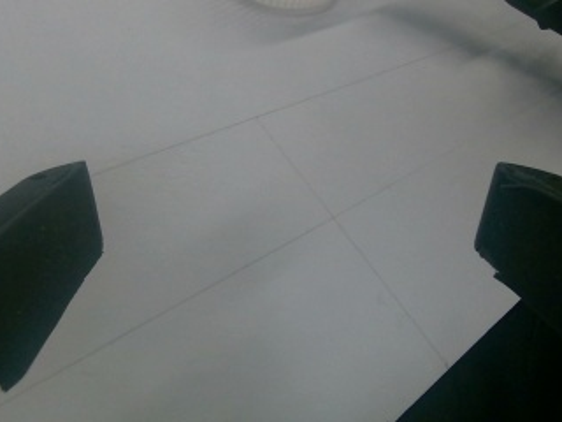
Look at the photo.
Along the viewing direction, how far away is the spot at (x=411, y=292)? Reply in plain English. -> The spot at (x=411, y=292) appears at a camera distance of 23.6 centimeters.
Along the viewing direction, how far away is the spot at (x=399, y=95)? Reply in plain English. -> The spot at (x=399, y=95) appears at a camera distance of 32.9 centimeters.
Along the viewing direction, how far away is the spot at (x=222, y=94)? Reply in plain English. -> The spot at (x=222, y=94) appears at a camera distance of 27.9 centimeters.
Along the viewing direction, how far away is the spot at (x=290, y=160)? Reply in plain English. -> The spot at (x=290, y=160) appears at a camera distance of 26.4 centimeters.
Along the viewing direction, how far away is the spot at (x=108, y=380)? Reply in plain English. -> The spot at (x=108, y=380) appears at a camera distance of 16.9 centimeters.
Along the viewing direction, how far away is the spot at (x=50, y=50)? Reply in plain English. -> The spot at (x=50, y=50) appears at a camera distance of 25.8 centimeters.
